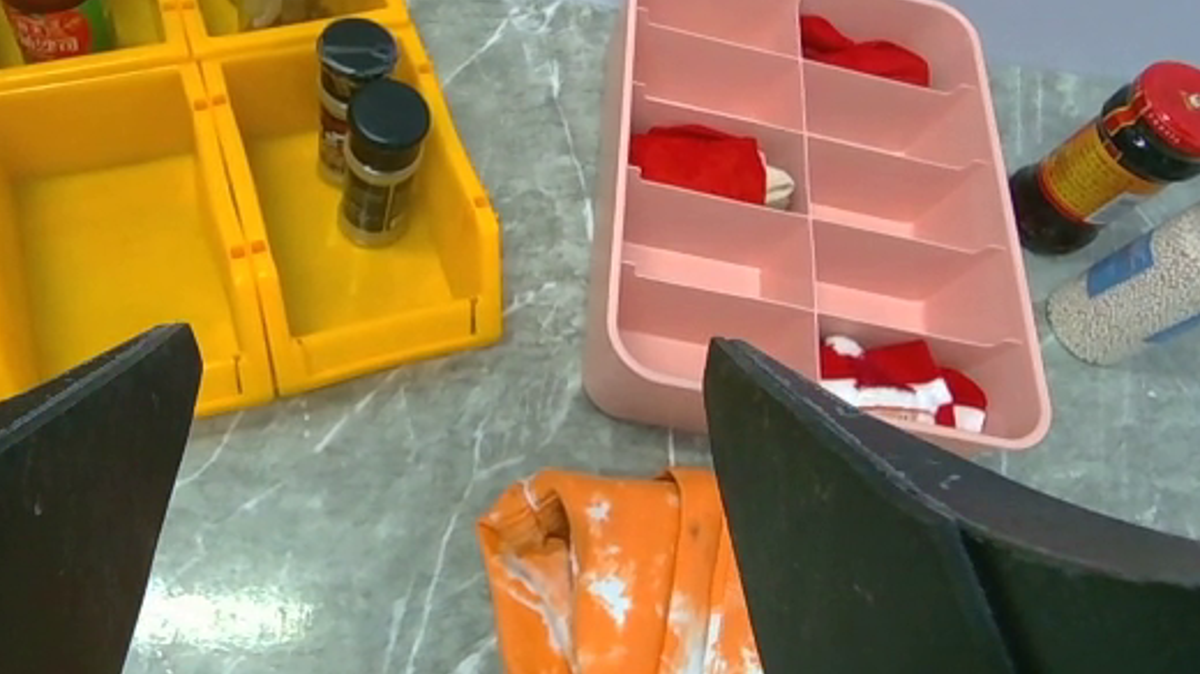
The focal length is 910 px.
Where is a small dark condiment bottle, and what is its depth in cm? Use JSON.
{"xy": [388, 118], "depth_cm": 44.0}
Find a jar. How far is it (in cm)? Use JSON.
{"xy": [1159, 135], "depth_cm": 51.1}
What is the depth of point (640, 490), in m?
0.436
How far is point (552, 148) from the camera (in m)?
0.584
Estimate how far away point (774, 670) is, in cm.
11.2
